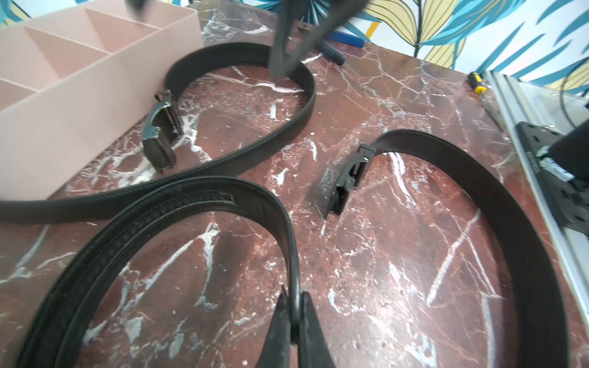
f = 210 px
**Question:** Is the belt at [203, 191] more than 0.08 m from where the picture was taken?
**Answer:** Yes.

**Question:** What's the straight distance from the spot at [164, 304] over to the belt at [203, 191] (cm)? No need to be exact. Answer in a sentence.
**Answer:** The Euclidean distance from the spot at [164, 304] to the belt at [203, 191] measures 8 cm.

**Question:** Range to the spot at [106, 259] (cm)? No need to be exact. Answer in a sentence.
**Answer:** The camera is separated from the spot at [106, 259] by 14 cm.

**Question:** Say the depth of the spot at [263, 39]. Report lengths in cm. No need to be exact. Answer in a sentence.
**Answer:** The spot at [263, 39] is at a depth of 44 cm.

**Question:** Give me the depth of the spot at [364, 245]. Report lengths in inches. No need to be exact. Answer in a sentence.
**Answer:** Relative to the camera, the spot at [364, 245] sits at a depth of 8 in.

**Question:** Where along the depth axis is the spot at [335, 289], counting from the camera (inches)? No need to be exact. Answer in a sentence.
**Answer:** From the viewpoint of this photo, the spot at [335, 289] is 7 in away.

